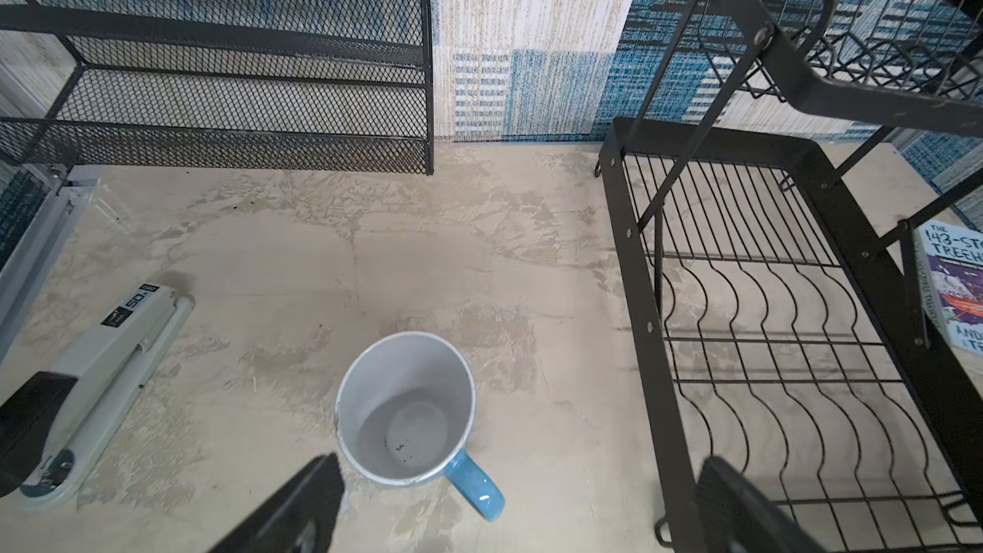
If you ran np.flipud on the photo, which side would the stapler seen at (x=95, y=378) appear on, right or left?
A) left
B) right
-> A
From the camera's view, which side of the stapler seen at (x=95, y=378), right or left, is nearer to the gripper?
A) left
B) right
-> B
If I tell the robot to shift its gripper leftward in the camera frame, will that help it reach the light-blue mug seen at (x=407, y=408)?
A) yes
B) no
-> A
